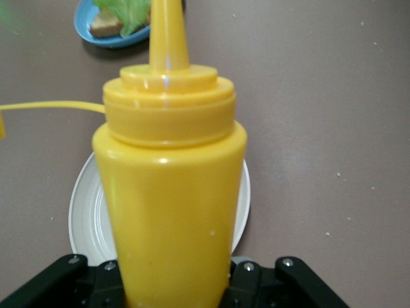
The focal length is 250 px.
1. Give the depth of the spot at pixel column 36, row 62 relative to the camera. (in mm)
464 mm
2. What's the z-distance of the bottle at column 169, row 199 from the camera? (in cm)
6.5 cm
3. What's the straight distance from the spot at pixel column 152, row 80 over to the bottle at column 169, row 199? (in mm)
31 mm
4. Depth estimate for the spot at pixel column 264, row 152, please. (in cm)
27.2 cm
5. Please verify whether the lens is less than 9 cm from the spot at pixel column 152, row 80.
Yes
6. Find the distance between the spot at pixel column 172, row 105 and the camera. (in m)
0.061 m
